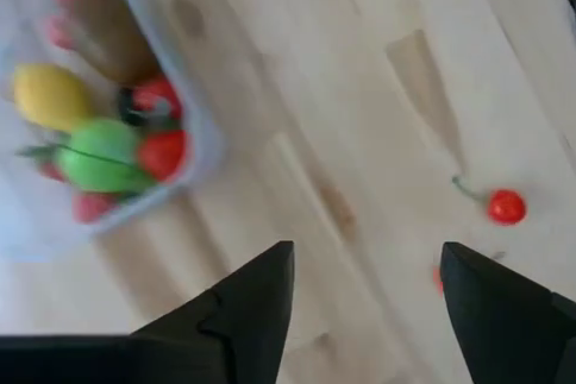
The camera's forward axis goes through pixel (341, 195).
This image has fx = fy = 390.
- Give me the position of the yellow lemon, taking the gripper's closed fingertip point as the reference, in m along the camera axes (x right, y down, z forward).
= (-0.202, -0.083, 0.146)
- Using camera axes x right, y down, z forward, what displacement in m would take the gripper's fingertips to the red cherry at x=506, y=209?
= (0.106, -0.009, 0.160)
